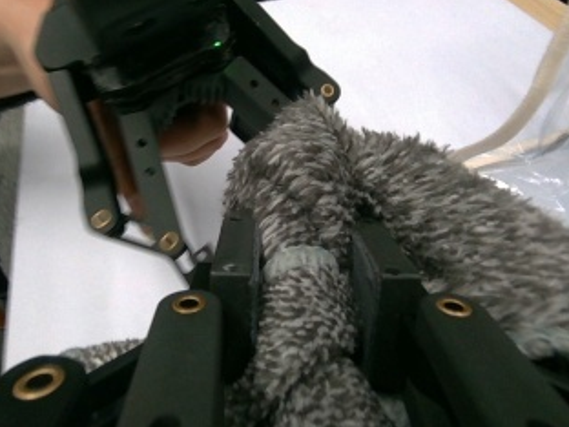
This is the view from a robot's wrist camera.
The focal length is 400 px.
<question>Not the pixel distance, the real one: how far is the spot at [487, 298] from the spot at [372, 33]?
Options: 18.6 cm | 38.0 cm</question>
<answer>38.0 cm</answer>
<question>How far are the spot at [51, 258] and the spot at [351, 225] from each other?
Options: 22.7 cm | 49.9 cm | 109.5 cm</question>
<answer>22.7 cm</answer>
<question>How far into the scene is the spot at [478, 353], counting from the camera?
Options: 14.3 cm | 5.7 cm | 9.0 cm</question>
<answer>5.7 cm</answer>
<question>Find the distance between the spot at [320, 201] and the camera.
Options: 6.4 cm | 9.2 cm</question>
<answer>9.2 cm</answer>
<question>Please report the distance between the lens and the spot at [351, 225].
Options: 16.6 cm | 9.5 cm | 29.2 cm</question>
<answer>9.5 cm</answer>
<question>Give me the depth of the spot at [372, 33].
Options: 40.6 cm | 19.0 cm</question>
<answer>40.6 cm</answer>
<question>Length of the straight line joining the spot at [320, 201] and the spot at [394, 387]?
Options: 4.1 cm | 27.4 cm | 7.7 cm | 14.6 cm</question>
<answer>4.1 cm</answer>
